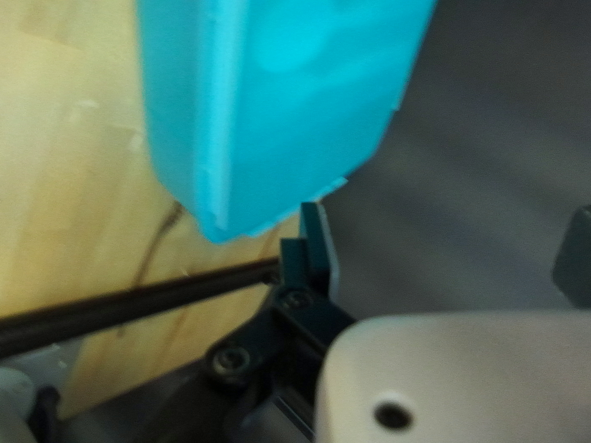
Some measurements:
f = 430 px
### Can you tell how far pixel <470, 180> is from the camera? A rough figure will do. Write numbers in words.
sixty centimetres

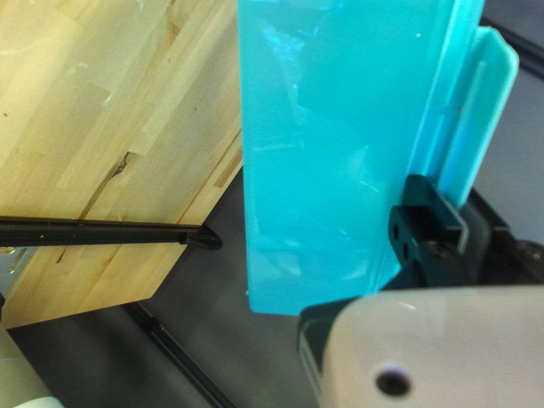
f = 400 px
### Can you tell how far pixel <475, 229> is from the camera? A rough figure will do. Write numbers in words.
thirteen centimetres

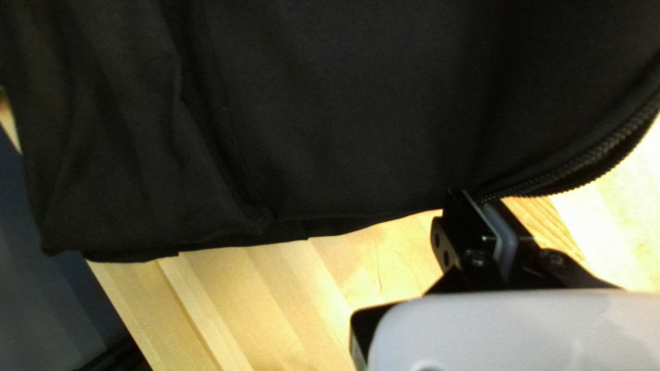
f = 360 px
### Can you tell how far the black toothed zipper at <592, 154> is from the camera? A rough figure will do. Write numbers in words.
eleven centimetres

